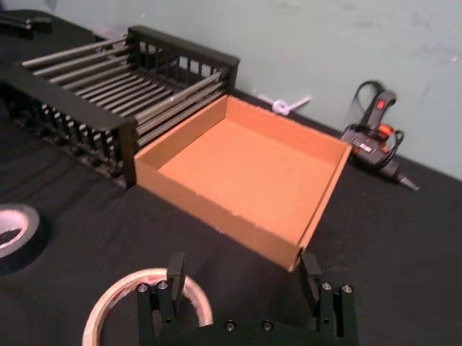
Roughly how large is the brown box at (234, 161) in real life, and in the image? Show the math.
True size ≈ 20.0 cm
Opposite edges: (172, 129), (323, 209)
Size in the image = √((323 - 172)² + (209 - 129)²) = 171 px
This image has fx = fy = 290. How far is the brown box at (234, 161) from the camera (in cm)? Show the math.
Depth = focal length × true size / size in the image = 290 × 20.0 / 171 = 33.9 cm
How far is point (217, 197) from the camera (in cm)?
32.9
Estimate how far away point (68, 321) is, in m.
0.213
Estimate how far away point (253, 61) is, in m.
0.506
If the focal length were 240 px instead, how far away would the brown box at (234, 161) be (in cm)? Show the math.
Depth = focal length × true size / size in the image = 240 × 20.0 / 171 = 28.1 cm
